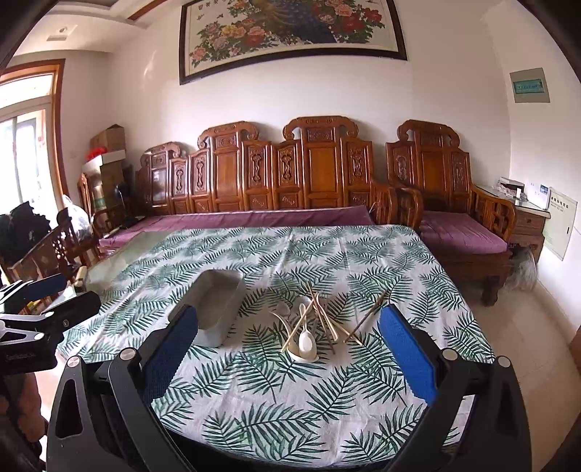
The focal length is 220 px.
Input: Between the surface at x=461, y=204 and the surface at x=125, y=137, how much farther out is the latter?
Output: ~0.39 m.
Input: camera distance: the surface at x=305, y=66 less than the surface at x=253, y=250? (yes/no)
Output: No.
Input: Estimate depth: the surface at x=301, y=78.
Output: ~1.27 m.
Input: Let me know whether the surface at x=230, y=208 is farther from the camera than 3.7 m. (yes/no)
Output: No.
